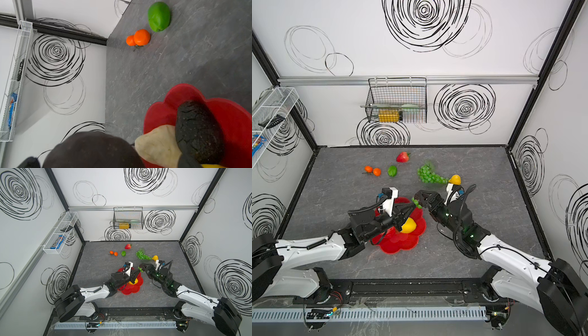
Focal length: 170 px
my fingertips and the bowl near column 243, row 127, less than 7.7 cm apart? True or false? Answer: False
